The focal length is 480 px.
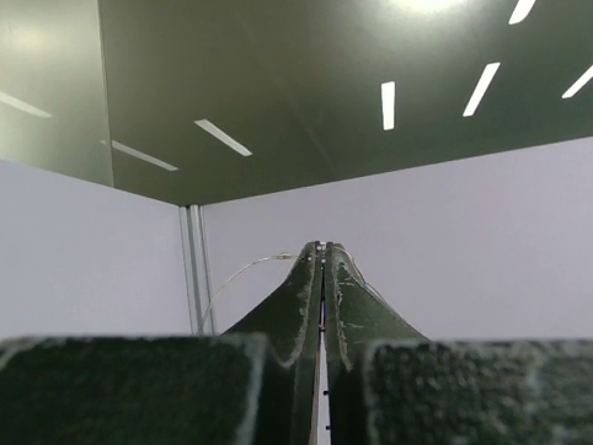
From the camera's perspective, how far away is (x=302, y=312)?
0.303 feet

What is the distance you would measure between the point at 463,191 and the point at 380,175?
132 mm

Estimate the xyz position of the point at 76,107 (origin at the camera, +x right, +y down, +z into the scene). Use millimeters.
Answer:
(-397, -210, 887)

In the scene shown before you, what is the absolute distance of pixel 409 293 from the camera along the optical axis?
0.745 m

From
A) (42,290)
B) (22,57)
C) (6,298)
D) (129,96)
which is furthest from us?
(129,96)

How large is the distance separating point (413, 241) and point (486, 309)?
0.149m

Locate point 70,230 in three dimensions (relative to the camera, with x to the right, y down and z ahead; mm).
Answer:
(-243, 8, 536)

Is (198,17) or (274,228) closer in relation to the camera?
(274,228)

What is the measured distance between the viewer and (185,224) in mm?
794

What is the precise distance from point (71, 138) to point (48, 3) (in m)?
0.242

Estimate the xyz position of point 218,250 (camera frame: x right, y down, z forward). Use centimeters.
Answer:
(-12.7, 4.4, 80.5)

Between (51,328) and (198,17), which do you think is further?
(198,17)

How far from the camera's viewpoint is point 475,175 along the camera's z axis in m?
0.736

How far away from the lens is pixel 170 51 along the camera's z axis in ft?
3.114

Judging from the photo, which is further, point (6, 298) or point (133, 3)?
point (133, 3)

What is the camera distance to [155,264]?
0.698 m

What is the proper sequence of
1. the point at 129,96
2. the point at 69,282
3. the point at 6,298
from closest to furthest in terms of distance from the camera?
1. the point at 6,298
2. the point at 69,282
3. the point at 129,96

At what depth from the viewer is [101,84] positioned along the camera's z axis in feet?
3.183

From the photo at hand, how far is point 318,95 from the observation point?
3.165ft

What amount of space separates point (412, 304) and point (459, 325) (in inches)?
3.02

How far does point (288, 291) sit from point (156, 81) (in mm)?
965

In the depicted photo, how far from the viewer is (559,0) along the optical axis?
31.24 inches

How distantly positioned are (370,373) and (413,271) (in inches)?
29.00
